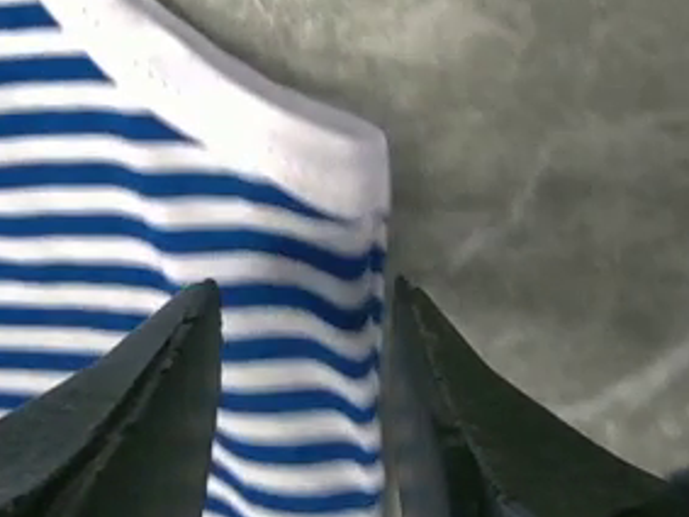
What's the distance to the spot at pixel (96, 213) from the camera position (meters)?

0.169

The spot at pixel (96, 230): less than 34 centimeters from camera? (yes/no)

Yes

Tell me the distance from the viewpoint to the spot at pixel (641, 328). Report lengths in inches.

6.0

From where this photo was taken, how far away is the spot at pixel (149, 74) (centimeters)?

15.3

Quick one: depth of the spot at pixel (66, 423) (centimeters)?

9.1

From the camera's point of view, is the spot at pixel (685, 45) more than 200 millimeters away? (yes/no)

No

